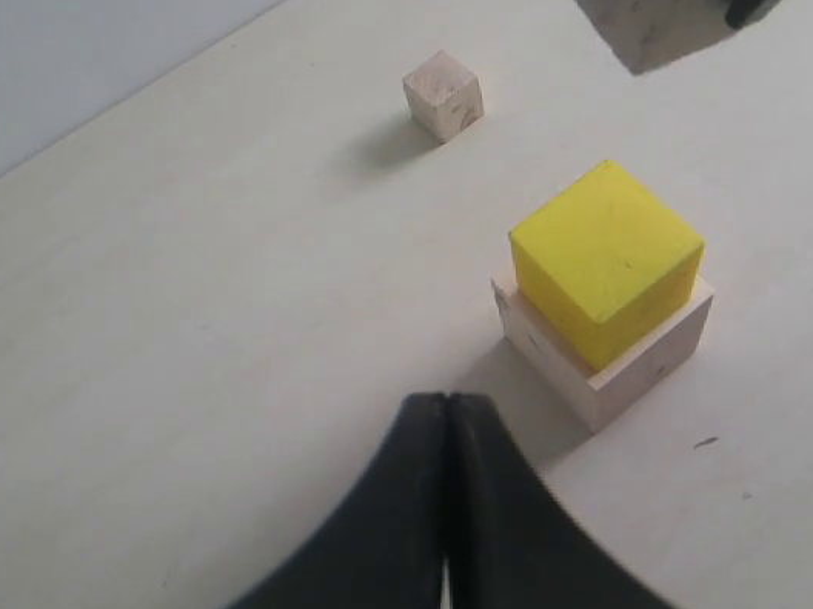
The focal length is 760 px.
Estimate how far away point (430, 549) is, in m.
0.08
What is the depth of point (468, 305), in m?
0.48
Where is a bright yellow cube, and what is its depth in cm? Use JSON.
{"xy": [608, 259], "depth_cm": 32.2}
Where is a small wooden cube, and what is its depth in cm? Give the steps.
Location: (444, 97)
Edges: (422, 66), (467, 127)
Span in the image = sqrt((467 - 422)^2 + (127 - 66)^2) = 76 px
Actual span ≈ 5.3 cm
Depth = focal length * actual span / span in the image = 760 * 5.3 / 76 = 53.0 cm
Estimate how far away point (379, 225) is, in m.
0.52
